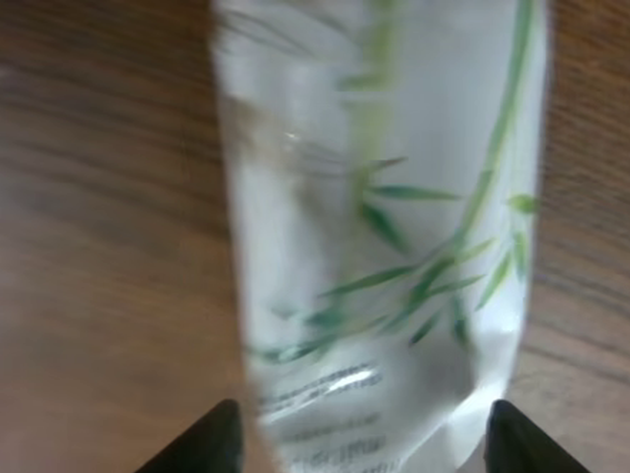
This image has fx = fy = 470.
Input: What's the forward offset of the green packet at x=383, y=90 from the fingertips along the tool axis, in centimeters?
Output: 2.5 centimeters.
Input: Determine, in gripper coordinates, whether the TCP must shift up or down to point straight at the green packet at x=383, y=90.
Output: Up.
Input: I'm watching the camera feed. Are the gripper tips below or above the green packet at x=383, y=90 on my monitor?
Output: Below.
